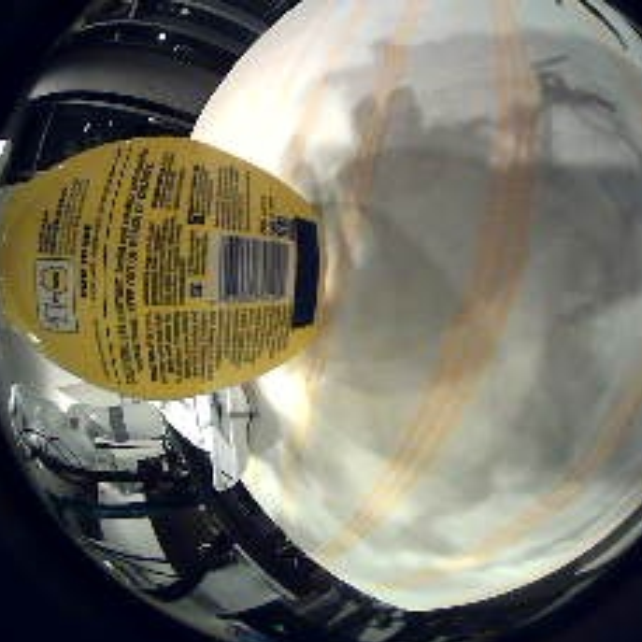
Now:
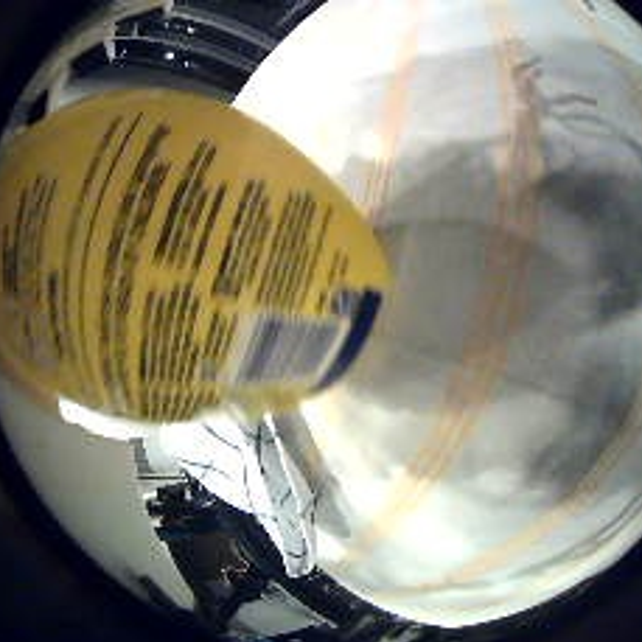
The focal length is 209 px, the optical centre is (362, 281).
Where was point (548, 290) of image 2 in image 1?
[387, 190]
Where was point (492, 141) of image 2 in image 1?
[370, 104]
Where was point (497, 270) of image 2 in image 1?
[357, 184]
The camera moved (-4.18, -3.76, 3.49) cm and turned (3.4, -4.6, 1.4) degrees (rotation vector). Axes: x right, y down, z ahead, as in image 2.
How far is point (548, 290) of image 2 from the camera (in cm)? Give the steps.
Match in image 1: (387, 190)
Lens distortion: too large to triangulate
Estimated depth ≈ 5.3 cm
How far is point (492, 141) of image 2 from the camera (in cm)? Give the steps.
Match in image 1: (370, 104)
Lens distortion: too large to triangulate
Estimated depth ≈ 6.6 cm
